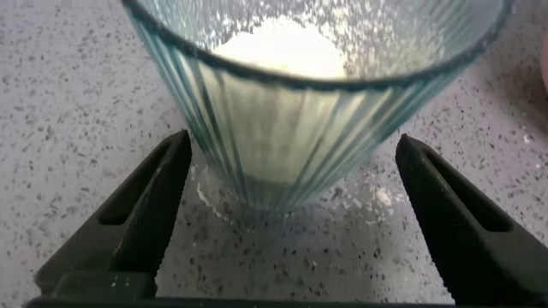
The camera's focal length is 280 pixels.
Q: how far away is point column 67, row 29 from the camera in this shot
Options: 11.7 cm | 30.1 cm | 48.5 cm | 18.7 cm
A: 18.7 cm
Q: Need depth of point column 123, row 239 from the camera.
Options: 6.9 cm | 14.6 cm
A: 6.9 cm
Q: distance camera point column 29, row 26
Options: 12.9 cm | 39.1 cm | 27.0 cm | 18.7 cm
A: 18.7 cm
